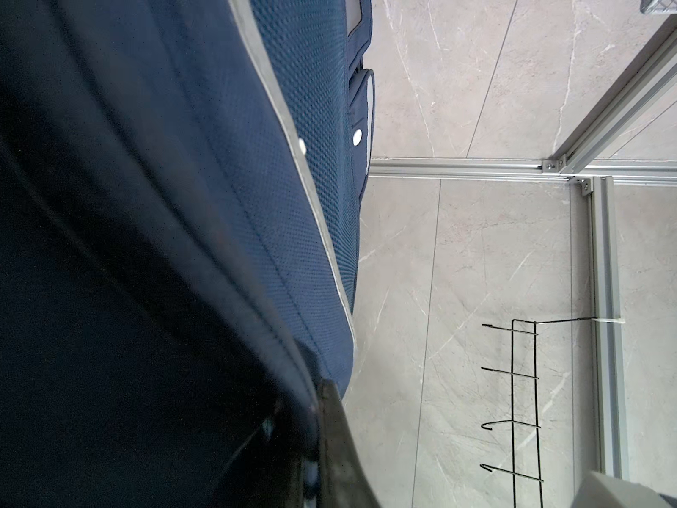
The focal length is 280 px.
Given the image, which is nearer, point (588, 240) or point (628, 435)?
point (628, 435)

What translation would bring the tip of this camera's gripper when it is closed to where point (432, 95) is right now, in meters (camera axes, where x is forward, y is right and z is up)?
(0.406, 0.170, 0.305)

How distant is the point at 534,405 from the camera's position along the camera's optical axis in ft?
1.902

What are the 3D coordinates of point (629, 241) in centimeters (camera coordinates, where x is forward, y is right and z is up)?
(60.2, 55.4, 2.5)

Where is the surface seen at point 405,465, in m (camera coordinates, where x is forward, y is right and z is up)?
(0.604, 0.131, -0.396)

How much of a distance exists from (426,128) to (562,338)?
1.512 ft

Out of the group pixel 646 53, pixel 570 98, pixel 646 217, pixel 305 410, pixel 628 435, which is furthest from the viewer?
pixel 646 217

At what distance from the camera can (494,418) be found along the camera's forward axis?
58.9 cm

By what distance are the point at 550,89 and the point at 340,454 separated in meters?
0.585

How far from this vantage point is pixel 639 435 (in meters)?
0.540

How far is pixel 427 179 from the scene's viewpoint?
2.354 ft

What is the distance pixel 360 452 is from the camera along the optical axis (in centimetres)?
62.7

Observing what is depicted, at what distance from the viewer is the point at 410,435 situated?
2.017 feet

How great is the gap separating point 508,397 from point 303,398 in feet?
2.136

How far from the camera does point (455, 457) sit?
1.938ft

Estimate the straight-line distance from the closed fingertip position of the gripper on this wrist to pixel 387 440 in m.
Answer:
0.623

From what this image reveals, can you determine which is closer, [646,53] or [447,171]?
[646,53]

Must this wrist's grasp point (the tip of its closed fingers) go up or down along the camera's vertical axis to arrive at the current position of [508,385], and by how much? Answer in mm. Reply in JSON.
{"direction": "down", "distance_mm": 190}

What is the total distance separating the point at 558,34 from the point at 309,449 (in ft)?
1.710

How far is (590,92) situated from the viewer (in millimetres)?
461

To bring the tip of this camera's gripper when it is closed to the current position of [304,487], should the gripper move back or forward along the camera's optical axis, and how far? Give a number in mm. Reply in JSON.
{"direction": "back", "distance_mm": 26}

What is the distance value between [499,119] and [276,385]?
61.6cm

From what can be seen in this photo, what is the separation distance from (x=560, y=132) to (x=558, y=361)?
399mm

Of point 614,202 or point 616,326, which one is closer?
point 616,326

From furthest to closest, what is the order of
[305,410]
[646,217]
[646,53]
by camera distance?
[646,217], [646,53], [305,410]

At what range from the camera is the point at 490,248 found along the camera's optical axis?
656 millimetres

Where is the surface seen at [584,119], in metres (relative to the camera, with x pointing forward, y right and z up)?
(0.516, 0.414, 0.216)
